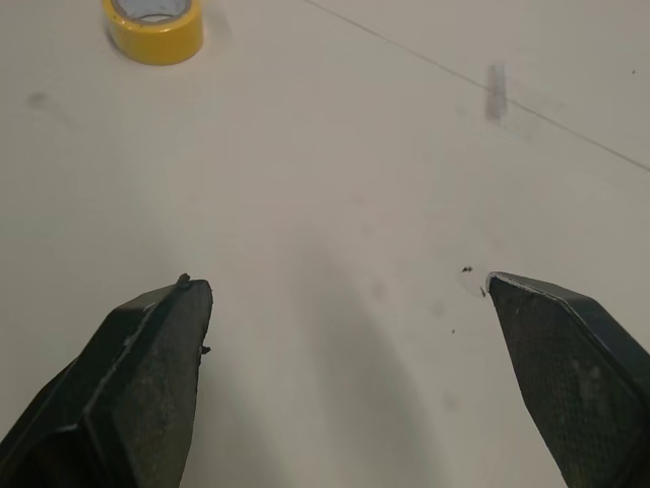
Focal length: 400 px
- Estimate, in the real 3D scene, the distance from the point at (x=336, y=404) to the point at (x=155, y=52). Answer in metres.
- about 0.184 m
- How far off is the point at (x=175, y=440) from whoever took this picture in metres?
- about 0.070 m
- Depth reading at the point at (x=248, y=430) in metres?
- about 0.127 m
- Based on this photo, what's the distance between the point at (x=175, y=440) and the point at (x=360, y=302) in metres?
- about 0.095 m
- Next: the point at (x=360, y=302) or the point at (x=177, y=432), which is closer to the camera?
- the point at (x=177, y=432)
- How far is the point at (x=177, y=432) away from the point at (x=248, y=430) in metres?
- about 0.061 m
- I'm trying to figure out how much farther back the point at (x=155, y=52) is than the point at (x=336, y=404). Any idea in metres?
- about 0.058 m
